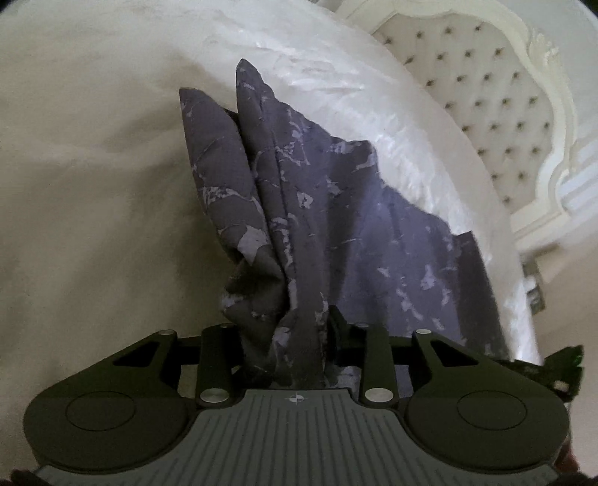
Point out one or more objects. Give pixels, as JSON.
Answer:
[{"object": "bunched cloth", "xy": [336, 232]}]

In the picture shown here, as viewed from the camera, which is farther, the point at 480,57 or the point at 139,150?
the point at 480,57

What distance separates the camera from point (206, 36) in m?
0.292

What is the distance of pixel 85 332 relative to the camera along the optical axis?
114 millimetres

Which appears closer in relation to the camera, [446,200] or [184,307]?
[184,307]

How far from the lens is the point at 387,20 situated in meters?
1.017

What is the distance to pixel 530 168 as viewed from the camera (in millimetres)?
1014

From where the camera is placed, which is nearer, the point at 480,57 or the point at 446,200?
the point at 446,200

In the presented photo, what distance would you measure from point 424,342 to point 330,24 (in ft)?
3.726

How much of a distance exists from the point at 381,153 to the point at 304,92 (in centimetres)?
18.5

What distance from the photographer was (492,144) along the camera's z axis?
1.086 m

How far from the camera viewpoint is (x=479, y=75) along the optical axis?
0.942 m

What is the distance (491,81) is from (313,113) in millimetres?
1242

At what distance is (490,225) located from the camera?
2.834 feet

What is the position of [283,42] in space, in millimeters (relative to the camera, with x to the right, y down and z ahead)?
(-29, -416, 443)

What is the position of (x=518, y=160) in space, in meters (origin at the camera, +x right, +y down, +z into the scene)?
(1.132, -0.460, 1.039)

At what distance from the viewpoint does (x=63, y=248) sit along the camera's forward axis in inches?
4.64

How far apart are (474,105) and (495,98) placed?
12.5 centimetres
